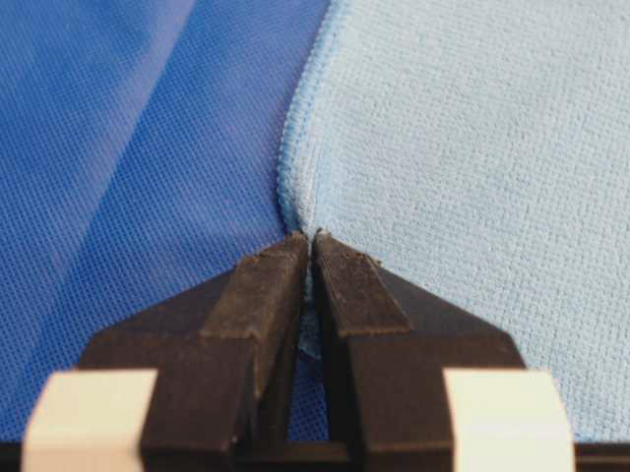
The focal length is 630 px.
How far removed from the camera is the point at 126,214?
0.157 meters

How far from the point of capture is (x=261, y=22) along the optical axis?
0.169 meters

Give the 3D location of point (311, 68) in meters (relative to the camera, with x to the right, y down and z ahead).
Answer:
(0.002, -0.046, 0.176)

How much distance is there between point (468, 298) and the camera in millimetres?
164

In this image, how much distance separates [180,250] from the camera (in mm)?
155

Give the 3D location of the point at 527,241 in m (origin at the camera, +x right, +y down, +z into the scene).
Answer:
(0.059, 0.003, 0.166)

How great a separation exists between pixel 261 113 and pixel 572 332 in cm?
9.9

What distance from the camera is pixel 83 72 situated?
16.6cm

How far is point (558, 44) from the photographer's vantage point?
0.582 ft

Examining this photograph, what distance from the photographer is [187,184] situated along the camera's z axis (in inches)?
6.26

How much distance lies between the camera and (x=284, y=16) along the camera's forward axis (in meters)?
0.170

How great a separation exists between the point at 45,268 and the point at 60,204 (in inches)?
0.66

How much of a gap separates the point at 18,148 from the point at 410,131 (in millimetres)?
104

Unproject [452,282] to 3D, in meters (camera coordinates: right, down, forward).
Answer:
(0.039, 0.013, 0.165)

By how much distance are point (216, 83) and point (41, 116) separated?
0.046 m

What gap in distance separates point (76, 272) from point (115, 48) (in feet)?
0.200

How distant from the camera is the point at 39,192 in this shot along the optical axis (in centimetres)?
15.8

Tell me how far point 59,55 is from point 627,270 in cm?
16.1
